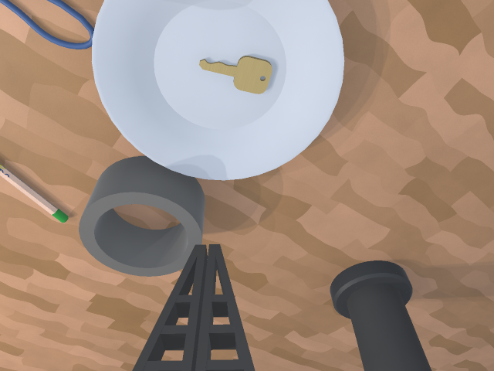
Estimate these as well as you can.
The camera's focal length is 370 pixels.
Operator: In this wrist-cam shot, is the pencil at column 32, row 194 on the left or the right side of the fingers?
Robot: left
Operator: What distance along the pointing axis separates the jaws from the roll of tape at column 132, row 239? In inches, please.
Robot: roughly 6 in
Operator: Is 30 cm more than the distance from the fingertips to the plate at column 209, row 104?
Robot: yes
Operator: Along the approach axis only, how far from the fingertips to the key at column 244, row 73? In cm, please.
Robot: roughly 16 cm
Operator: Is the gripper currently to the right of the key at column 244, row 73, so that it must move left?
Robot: no
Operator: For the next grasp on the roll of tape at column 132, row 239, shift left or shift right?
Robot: left
